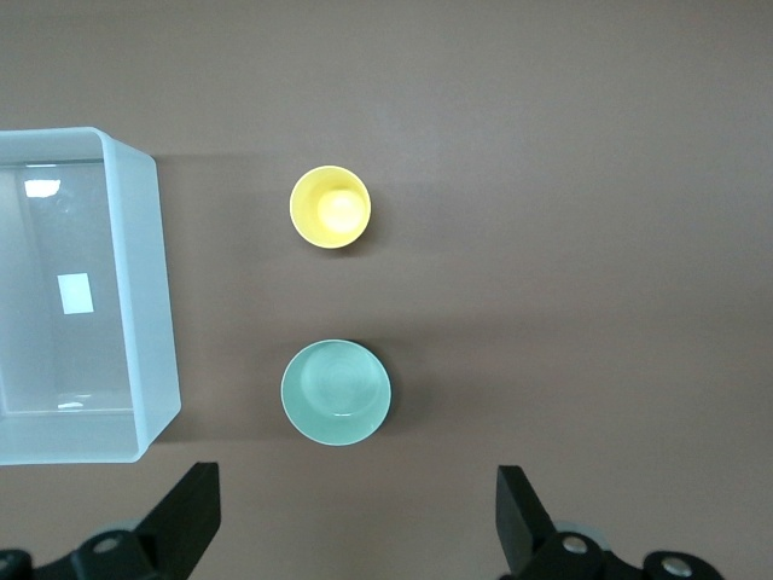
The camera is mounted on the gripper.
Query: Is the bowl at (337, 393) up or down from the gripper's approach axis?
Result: down
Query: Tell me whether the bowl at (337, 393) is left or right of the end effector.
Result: left
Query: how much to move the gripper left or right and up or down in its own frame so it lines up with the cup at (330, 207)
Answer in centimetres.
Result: left: 5.7 centimetres, then up: 12.8 centimetres
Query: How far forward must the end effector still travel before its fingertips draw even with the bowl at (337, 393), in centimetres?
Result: roughly 39.3 centimetres
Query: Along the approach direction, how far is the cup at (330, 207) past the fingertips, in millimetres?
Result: roughly 368 millimetres
